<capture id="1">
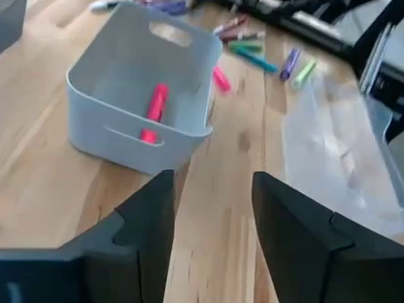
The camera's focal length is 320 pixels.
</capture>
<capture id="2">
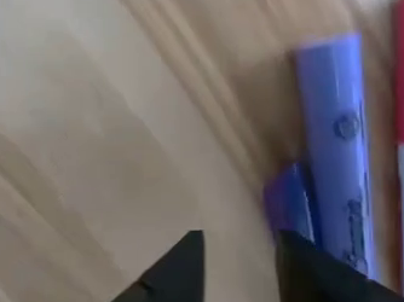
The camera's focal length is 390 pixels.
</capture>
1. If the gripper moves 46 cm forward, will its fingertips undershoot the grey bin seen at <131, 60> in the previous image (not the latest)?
No.
